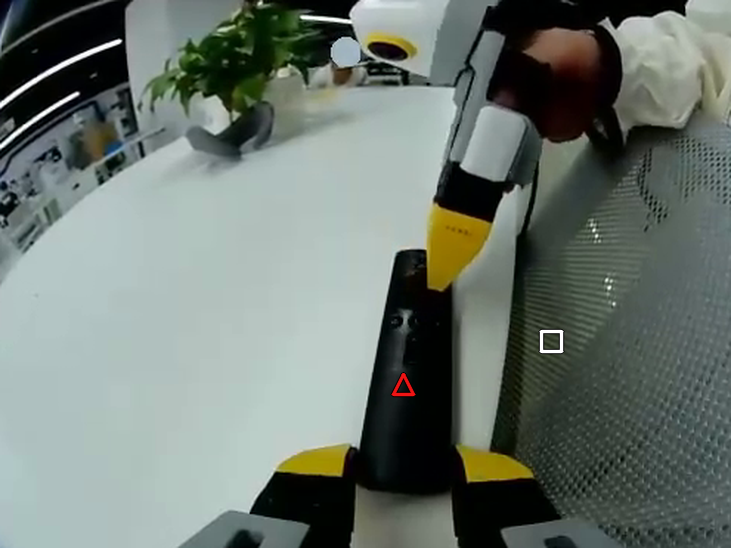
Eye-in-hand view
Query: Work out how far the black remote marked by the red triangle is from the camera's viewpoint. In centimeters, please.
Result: 12.7 centimeters.
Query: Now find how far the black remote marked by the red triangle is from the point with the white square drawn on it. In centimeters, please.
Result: Just about 8.5 centimeters.
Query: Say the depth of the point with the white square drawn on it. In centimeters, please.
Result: The camera is 14.3 centimeters from the point with the white square drawn on it.
